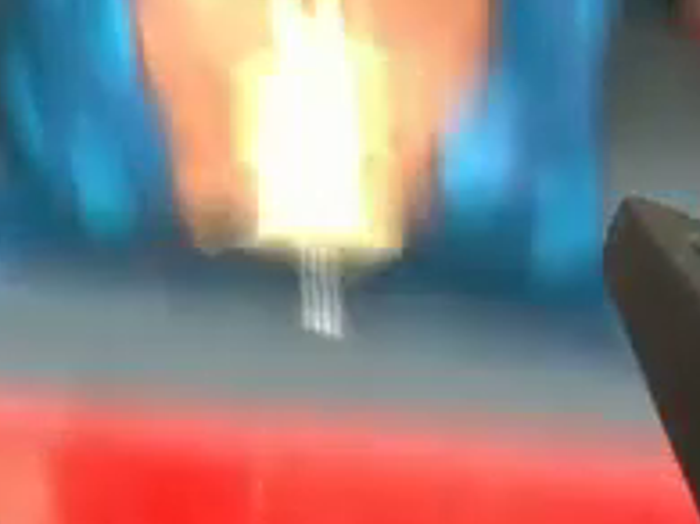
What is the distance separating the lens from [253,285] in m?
0.315

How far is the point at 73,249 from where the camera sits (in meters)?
0.305

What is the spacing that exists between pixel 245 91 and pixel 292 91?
11mm

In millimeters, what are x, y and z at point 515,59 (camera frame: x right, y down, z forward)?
(37, -48, 291)

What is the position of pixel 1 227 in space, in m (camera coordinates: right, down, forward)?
(-0.095, -0.009, 0.309)

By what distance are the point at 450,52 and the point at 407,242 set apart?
4.8cm

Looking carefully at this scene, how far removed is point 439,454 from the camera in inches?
11.51

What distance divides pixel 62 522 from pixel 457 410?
0.333 ft

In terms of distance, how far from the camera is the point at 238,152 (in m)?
0.286

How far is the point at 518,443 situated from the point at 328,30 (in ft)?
0.358

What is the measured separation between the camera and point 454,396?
303mm

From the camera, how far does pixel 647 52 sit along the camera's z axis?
1.396 ft

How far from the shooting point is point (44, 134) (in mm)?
290

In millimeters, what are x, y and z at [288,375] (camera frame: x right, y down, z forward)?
(-16, 28, 299)

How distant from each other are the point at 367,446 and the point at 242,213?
6.4 cm

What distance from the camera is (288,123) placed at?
0.936 ft

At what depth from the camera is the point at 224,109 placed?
284 mm

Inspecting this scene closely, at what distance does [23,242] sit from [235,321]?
6.1 cm
